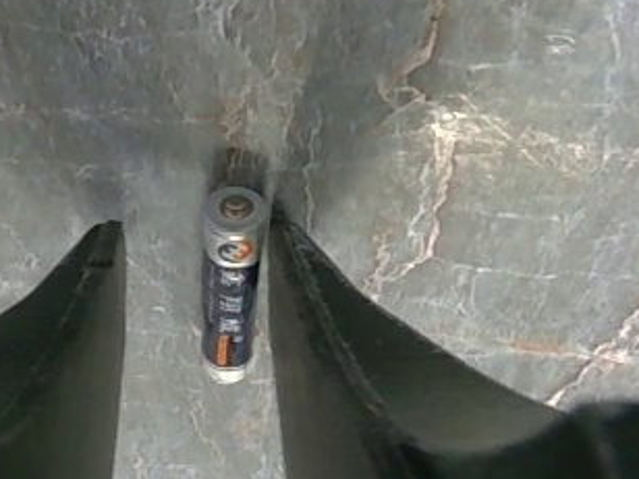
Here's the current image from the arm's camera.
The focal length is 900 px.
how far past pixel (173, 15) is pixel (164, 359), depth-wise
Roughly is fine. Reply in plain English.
Depth-wise, pixel (164, 359) exceeds pixel (173, 15) by 6 centimetres.
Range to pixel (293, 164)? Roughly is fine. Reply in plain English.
The distance from the camera to pixel (293, 164) is 14 centimetres.
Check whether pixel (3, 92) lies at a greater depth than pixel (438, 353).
yes
